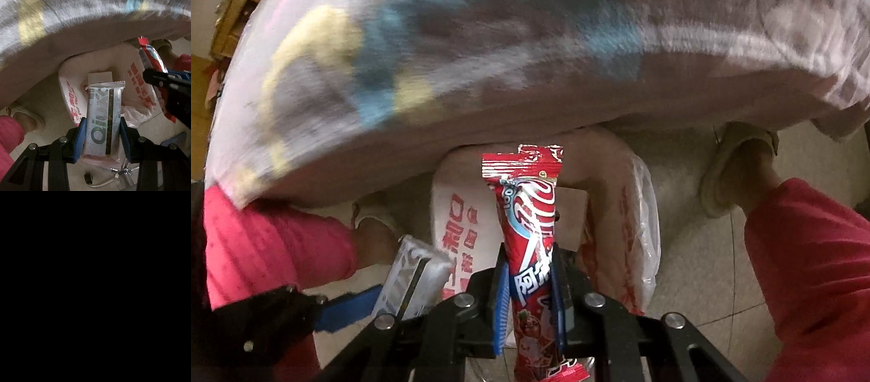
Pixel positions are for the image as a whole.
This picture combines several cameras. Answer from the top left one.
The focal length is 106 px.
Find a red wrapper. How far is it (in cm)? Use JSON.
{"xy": [152, 58], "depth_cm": 10.7}
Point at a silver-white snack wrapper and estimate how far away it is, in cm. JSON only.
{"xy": [104, 115], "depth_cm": 11.0}
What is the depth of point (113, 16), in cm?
6.2
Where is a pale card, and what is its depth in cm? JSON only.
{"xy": [99, 78], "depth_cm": 39.8}
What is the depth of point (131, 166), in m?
0.368
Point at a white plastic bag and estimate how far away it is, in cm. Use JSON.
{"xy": [69, 96], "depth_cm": 25.1}
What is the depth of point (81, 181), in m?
0.461
